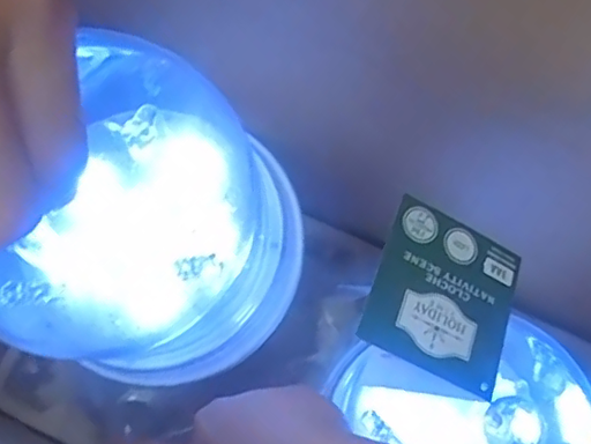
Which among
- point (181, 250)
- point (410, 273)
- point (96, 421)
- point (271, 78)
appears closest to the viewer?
point (410, 273)

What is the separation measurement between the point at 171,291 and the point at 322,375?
151 millimetres

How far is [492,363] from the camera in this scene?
0.890 ft

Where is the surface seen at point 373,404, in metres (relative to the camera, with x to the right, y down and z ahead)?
(0.049, 0.113, 0.406)

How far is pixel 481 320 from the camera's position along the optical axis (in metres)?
0.277

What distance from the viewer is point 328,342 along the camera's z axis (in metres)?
0.431

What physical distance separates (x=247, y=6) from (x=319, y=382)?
0.235 meters

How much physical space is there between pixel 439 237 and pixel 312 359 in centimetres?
17.3

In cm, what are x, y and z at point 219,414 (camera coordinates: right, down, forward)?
(-3.5, 8.8, 30.3)

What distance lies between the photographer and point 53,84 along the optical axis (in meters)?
0.151

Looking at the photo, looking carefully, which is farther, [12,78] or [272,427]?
[272,427]

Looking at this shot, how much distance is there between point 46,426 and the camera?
0.408 meters

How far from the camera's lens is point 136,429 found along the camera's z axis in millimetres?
410

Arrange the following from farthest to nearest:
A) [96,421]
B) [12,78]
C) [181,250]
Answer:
[96,421], [181,250], [12,78]

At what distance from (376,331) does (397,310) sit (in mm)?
13

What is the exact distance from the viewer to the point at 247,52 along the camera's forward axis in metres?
0.341

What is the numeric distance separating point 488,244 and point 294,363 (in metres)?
0.180

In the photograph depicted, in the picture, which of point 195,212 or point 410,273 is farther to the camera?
point 195,212

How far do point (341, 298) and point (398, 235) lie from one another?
0.163 m

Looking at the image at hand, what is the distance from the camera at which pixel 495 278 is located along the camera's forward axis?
28.9 cm

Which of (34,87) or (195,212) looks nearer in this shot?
(34,87)

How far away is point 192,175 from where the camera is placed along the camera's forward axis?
12.26 inches

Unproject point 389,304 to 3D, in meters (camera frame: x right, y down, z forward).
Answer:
(0.039, 0.034, 0.267)
